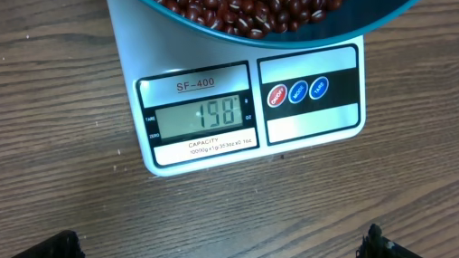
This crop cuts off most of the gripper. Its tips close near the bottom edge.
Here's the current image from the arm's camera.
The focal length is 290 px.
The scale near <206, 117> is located 0.10 metres from the end effector's fingertips.
